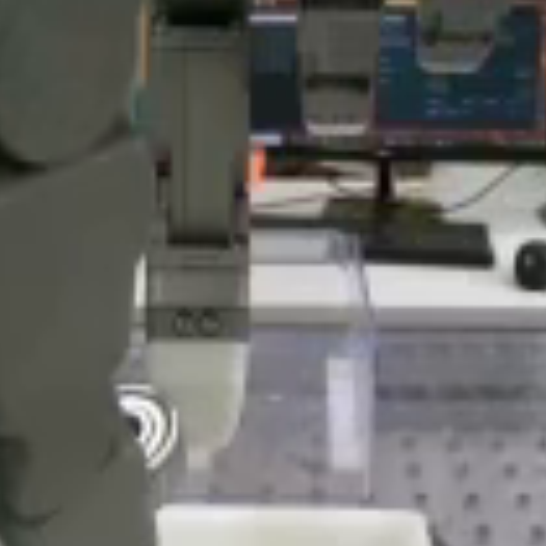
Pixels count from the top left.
Question: How far away from the viewer does the surface at column 475, row 158 sit?
(1) 90.6 in
(2) 20.5 in
(3) 43.1 in
Answer: 3

Question: Which is nearer to us in this shot, the surface at column 319, row 200 or the surface at column 533, row 85?
(1) the surface at column 319, row 200
(2) the surface at column 533, row 85
Answer: 2

Question: Check if the surface at column 371, row 382 is closer to camera than the surface at column 527, row 288.
(1) No
(2) Yes
Answer: 2

Question: Is the surface at column 221, row 475 out past 9 in from the camera?
(1) Yes
(2) No
Answer: 1

Question: What distance is the surface at column 304, row 470 from the camera at?
(1) 13.7 in
(2) 6.4 in
(3) 64.0 in
(4) 29.6 in
Answer: 1

Question: Measure the straight-line distance from the surface at column 304, row 470 to the surface at column 221, row 475.
(1) 1.6 in
(2) 3.4 in
Answer: 1

Question: Report the point-to-point distance between the surface at column 371, row 382 and the surface at column 475, row 158.
(1) 65.0 in
(2) 32.8 in
Answer: 2

